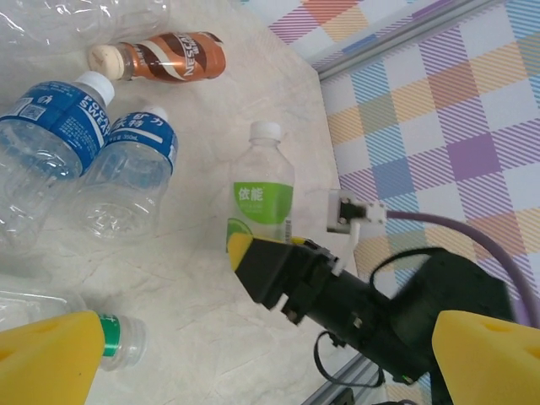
- Relative to the camera, where is the blue-and-white label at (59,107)? Axes are x right, y down, z forward; units are mm.
= [-144, -67, 229]
- Can you work out the 3D position of the brown bottle relative to the camera? Please use x right, y down, z forward and give the numbers in mm.
= [-102, -158, 358]
